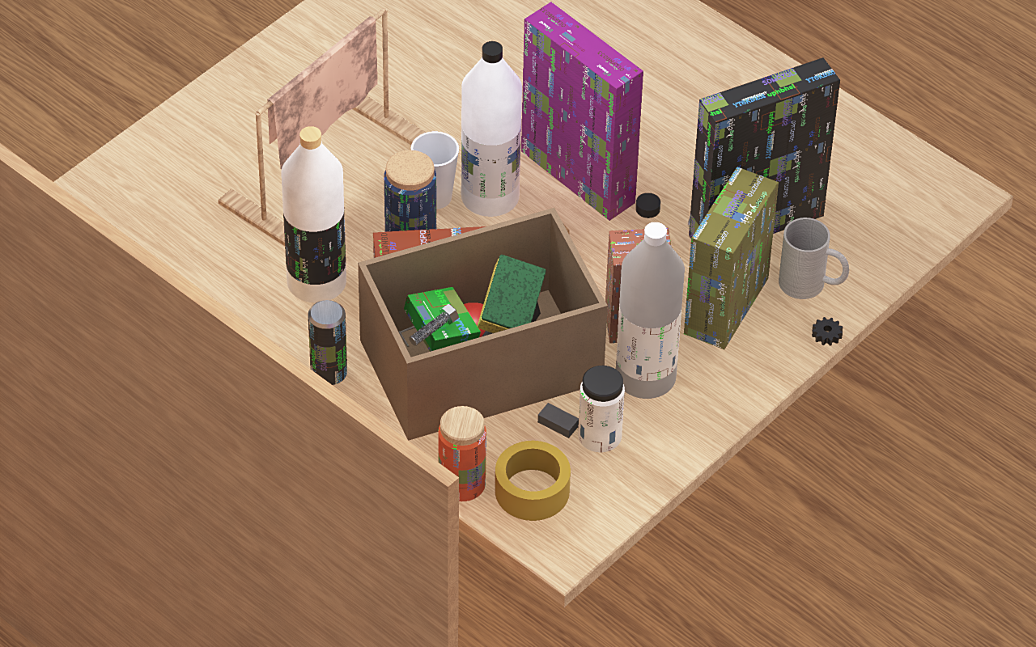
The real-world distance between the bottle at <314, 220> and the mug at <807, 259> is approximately 0.72 metres.
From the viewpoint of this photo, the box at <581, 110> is 5.10 metres away.
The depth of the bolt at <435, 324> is 4.89 metres.
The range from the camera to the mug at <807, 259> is 5.05 metres.
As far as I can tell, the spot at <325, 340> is 4.91 metres from the camera.
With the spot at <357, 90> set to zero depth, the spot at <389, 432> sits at -0.87 metres.
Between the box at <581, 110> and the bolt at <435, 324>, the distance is 0.43 metres.
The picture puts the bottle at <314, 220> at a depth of 4.96 metres.
